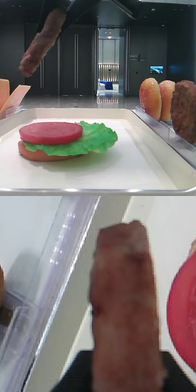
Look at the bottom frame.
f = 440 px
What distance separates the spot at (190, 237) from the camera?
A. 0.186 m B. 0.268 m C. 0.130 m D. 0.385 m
B. 0.268 m
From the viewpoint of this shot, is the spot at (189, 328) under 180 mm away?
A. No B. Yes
A. No
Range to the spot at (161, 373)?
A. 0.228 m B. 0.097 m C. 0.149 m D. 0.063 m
B. 0.097 m
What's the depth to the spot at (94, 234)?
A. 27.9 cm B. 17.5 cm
A. 27.9 cm
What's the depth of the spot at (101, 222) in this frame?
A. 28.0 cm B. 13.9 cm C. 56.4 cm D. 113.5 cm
A. 28.0 cm
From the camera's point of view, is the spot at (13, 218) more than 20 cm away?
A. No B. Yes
B. Yes
